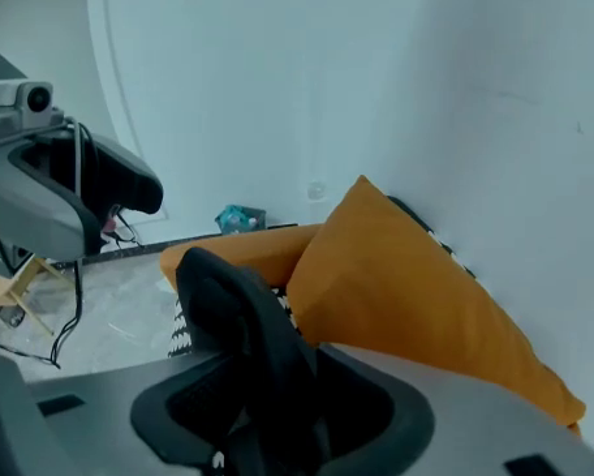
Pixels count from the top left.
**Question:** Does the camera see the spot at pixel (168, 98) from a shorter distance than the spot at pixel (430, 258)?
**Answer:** no

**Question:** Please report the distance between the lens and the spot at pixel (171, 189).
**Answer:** The scene depth at the spot at pixel (171, 189) is 952 mm.

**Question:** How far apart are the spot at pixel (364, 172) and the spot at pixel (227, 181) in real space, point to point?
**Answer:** The spot at pixel (364, 172) and the spot at pixel (227, 181) are 704 mm apart.

